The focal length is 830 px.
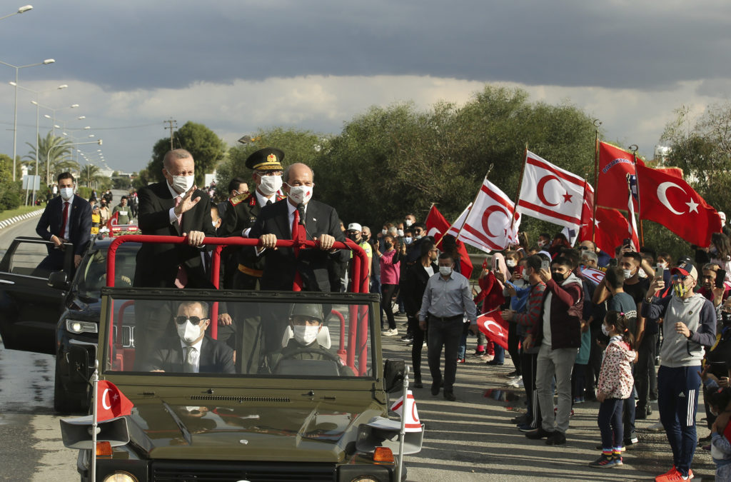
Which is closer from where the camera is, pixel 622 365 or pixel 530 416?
pixel 622 365

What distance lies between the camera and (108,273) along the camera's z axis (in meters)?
5.17

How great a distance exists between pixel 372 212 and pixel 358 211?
3.02 metres

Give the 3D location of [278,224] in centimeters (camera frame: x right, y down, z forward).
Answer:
(-66, -12, 630)

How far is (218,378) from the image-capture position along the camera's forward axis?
15.9 feet

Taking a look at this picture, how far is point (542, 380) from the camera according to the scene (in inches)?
350

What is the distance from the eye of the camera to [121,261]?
9.82 metres

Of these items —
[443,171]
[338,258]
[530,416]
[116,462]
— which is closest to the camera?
[116,462]

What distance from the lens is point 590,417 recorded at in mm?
10117

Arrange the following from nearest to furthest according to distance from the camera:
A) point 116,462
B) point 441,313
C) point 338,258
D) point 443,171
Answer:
point 116,462 < point 338,258 < point 441,313 < point 443,171

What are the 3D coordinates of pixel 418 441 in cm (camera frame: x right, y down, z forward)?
(27, 104, 430)

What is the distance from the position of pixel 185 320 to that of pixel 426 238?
8.13 m

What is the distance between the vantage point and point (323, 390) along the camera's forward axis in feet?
15.9

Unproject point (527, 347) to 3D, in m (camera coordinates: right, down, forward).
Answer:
(1.78, 1.17, 9.13)

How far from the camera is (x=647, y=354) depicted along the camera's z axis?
9.61 metres

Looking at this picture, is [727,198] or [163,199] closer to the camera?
[163,199]

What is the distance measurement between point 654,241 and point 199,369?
23.6 m

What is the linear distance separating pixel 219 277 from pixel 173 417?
5.20 feet

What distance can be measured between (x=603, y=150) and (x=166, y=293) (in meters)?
9.86

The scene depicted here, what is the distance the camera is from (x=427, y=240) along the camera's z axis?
1258cm

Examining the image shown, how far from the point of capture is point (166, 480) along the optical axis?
387cm

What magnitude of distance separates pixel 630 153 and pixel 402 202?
87.1 feet

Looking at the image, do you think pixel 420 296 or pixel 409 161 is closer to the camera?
pixel 420 296
